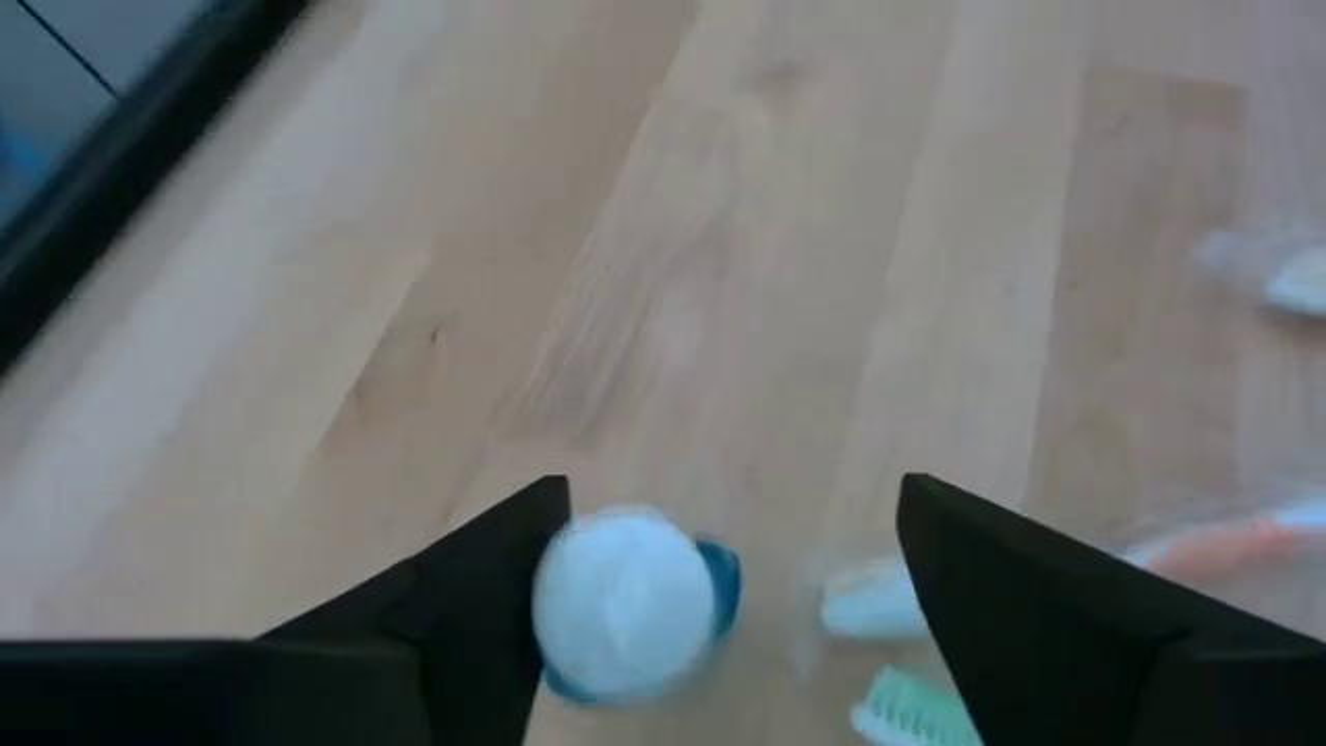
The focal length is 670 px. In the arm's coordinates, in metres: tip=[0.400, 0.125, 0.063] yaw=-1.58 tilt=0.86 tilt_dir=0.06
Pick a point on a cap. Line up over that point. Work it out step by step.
Cap: pixel (620, 604)
Where the gripper would land: (730, 582)
Gap right in the image ≈ -0.014 m
Gap up in the image ≈ -0.021 m
Image right, in the arm's axes = (cos(yaw), sin(yaw)) = (cos(-1.58), sin(-1.58)) = (-0.009, -1.000)
Image up, in the arm's axes = (-sin(yaw), cos(yaw)) = (1.000, -0.009)
Move = gap right × image right + gap up × image up = -0.014 × (-0.009, -1.000) + (-0.021) × (1.000, -0.009) = (-0.021, 0.014) m
New position = tip + move = (0.400, 0.125) + (-0.021, 0.014) = (0.379, 0.139) m
Length of the move = √((-0.021)² + 0.014²) = 0.025 m
Lined up to begin with (within 0.02 m)? 0.025 ≥ 0.02, so no
